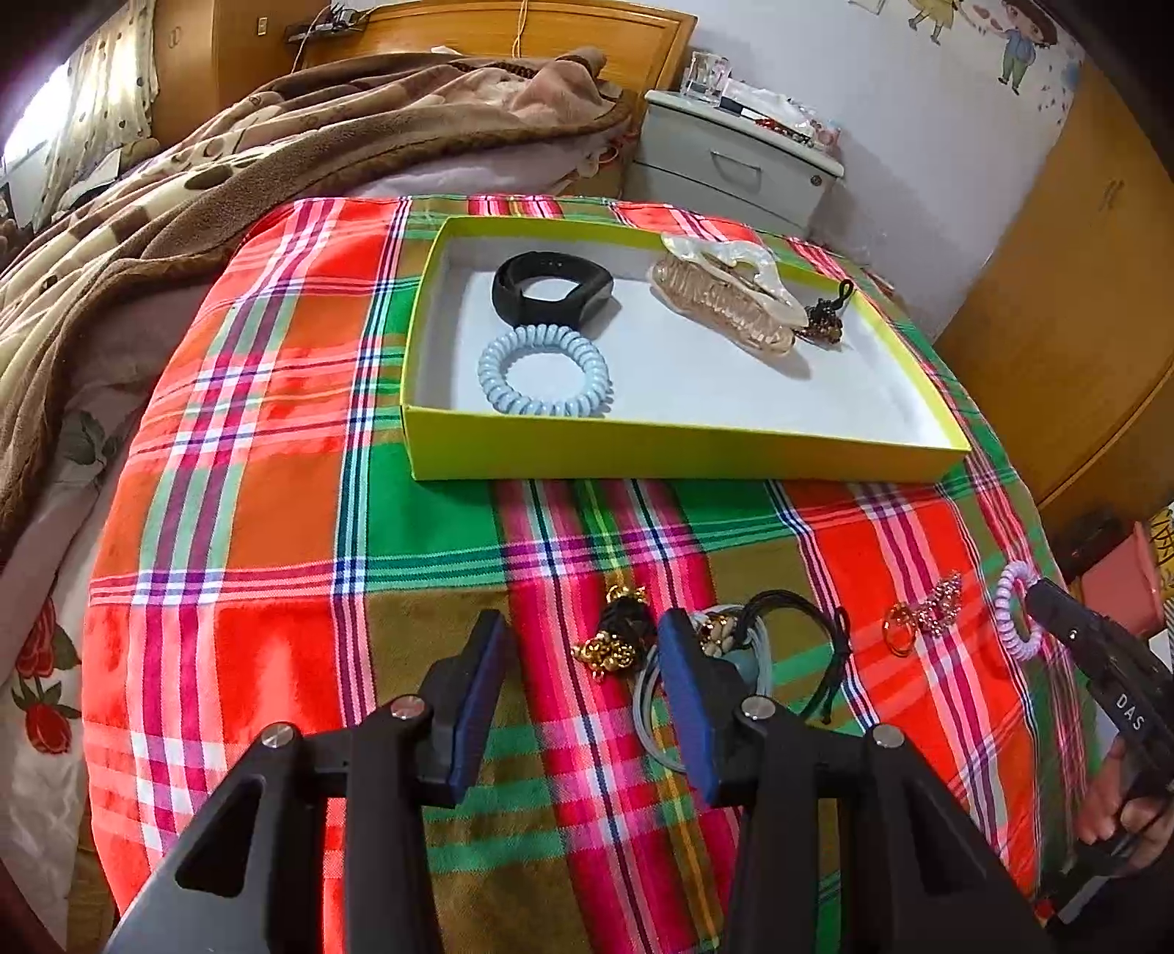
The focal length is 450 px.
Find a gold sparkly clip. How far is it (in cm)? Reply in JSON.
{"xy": [621, 637], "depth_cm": 12.1}
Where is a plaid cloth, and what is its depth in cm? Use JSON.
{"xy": [279, 571], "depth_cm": 11.8}
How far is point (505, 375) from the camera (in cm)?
17.8
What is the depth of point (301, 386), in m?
0.16
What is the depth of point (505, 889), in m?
0.09
